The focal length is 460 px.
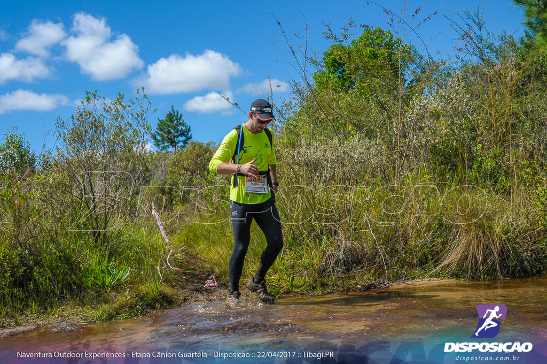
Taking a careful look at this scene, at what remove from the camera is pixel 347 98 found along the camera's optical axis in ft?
36.3

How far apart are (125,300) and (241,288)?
1468 millimetres

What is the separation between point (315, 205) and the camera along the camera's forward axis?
20.2ft

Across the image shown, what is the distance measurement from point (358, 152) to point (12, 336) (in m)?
4.87

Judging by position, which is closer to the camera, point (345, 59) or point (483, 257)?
point (483, 257)

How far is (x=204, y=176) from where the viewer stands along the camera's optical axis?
1290cm

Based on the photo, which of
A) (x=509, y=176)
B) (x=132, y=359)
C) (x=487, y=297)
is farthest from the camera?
(x=509, y=176)

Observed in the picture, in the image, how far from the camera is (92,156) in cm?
606

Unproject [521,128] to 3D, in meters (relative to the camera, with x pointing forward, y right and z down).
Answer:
(8.25, 4.47, -0.96)

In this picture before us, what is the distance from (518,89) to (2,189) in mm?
9458

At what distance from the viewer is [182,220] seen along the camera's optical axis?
8.73 m

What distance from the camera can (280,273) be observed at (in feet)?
19.2

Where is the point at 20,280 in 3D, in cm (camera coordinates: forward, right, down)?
(521, -288, 112)

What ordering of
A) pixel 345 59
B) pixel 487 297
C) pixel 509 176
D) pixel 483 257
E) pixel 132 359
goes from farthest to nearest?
1. pixel 345 59
2. pixel 509 176
3. pixel 483 257
4. pixel 487 297
5. pixel 132 359

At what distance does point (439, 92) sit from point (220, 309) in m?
6.55

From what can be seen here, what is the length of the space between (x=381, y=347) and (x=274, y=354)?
2.65 ft

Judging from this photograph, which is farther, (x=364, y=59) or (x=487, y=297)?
(x=364, y=59)

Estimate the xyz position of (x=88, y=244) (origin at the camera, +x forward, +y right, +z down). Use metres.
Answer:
(5.52, -2.23, 0.76)

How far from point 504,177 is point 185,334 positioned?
18.9 feet

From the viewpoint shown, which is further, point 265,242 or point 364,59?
point 364,59

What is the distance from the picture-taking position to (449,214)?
20.7ft

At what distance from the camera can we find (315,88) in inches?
429

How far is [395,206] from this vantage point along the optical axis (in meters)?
6.46
